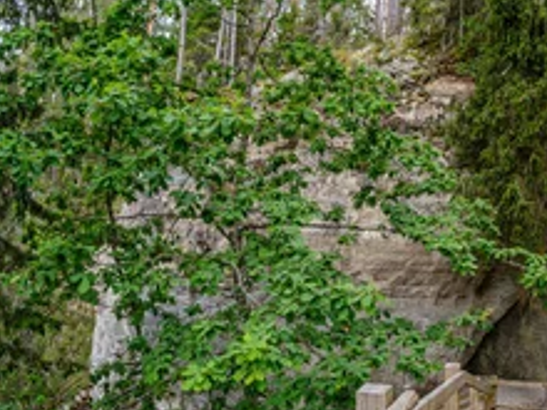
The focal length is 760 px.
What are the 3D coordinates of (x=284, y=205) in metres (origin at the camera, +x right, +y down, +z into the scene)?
(0.11, 0.00, 5.81)

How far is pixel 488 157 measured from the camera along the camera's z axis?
1087 centimetres

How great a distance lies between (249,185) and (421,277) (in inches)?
260

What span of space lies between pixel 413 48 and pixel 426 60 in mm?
620

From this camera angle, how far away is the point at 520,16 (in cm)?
1090

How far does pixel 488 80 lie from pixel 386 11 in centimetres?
1137

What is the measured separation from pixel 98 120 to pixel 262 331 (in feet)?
6.56

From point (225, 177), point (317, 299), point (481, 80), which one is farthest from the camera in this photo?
point (481, 80)

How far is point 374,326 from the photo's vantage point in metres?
5.87

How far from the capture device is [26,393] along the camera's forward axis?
656 centimetres

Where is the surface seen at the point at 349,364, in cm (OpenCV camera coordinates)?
(57, 117, 559)

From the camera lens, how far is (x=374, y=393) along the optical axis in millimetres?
4064

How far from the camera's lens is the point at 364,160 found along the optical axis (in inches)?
261

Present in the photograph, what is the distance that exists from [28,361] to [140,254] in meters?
2.60

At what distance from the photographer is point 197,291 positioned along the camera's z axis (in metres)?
5.88

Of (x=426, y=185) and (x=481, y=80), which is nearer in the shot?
(x=426, y=185)

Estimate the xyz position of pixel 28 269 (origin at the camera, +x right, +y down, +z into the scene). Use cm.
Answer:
(-167, 47, 592)

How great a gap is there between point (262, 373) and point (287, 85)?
98.1 inches

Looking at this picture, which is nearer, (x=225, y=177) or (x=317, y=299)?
(x=317, y=299)

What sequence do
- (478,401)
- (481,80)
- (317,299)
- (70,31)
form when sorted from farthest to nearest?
1. (481,80)
2. (478,401)
3. (70,31)
4. (317,299)

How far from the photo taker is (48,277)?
5.75 meters

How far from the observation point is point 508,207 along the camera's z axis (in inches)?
414

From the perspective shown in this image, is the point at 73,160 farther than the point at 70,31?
No
